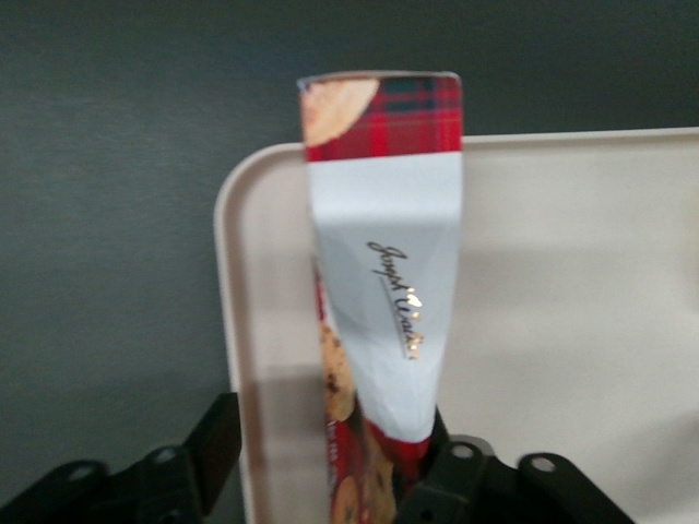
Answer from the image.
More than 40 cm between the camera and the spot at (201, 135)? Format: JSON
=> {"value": false}
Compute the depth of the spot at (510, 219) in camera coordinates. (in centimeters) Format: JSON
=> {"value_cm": 21}
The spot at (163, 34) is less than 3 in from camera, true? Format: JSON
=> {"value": false}
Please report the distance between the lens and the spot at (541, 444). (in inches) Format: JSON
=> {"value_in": 9}
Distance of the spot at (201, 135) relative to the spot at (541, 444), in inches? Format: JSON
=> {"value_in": 9}
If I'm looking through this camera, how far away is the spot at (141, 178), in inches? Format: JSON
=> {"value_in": 7}
